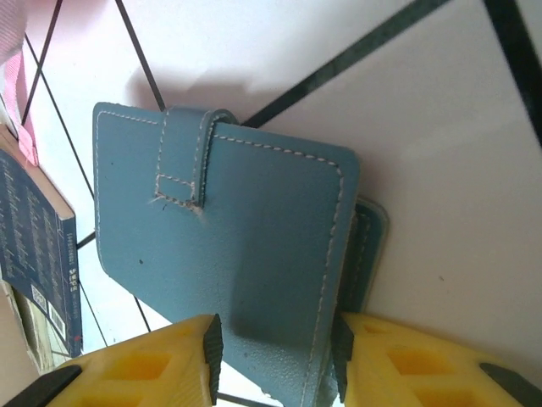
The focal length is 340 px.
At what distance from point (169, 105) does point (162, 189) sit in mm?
35

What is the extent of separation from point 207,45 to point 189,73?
1.3cm

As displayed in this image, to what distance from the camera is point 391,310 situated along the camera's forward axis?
0.275ft

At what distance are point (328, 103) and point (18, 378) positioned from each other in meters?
0.815

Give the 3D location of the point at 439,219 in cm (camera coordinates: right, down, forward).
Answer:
(3.5, 0.3, 7.0)

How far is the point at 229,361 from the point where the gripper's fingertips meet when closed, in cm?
2.4

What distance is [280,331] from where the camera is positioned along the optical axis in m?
0.088

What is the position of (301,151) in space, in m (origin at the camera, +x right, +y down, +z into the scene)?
(0.007, -0.012, 0.073)

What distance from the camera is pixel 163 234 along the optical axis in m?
0.110

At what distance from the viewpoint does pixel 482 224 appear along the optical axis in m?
0.065

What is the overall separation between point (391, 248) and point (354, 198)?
1.9 cm

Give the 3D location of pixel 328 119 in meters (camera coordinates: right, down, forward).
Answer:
(0.014, -0.021, 0.081)

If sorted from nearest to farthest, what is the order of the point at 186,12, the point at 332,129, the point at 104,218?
the point at 332,129, the point at 186,12, the point at 104,218

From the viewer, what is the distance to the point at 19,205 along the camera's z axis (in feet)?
0.905

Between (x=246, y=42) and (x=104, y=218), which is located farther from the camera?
(x=104, y=218)

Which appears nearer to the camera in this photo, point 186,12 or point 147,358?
point 147,358

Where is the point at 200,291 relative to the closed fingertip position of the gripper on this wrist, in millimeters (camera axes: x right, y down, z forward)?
(-24, -8, 12)

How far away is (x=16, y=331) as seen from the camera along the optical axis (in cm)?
64.2

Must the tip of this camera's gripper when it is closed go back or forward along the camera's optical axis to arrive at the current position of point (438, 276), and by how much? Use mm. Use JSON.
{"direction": "back", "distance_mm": 19}

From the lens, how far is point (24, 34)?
0.623 feet

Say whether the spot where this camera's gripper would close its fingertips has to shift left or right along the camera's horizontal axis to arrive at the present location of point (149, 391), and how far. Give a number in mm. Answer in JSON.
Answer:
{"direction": "left", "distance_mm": 23}

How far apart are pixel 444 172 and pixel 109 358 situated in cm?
7.7

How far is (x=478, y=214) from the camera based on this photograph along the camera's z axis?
6.5cm

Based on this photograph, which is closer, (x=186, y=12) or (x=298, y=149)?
(x=298, y=149)

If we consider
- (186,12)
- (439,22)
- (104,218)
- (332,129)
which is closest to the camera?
(439,22)

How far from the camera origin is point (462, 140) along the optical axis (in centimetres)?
6.3

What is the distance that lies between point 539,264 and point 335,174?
0.041 m
